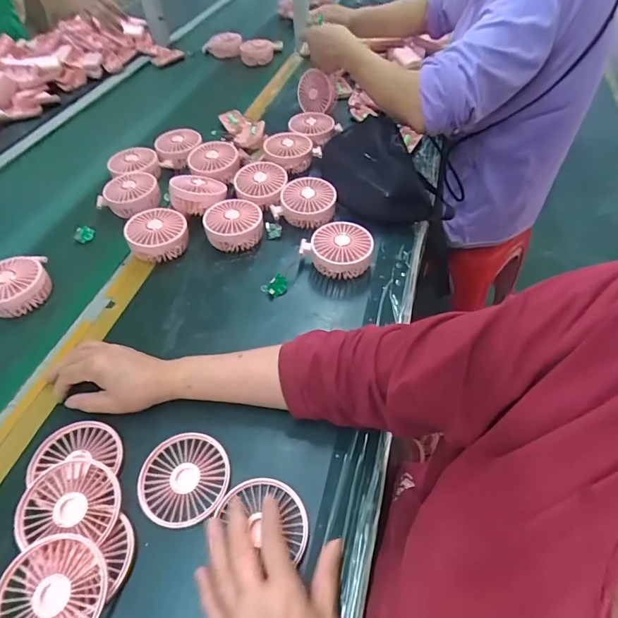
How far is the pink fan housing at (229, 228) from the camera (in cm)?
64.0
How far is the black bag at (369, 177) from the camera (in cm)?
69.1
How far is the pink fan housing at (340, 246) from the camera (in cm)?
59.3
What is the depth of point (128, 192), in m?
0.69
